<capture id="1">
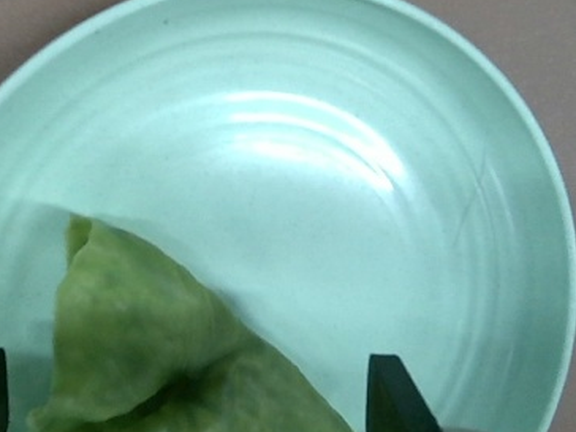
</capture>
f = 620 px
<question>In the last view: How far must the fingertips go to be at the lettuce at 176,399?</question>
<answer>around 0.3 inches</answer>
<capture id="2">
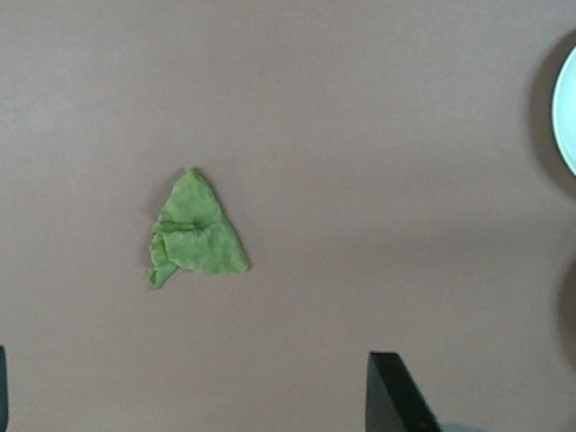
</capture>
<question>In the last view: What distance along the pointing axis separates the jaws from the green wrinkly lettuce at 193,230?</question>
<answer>around 17.4 inches</answer>
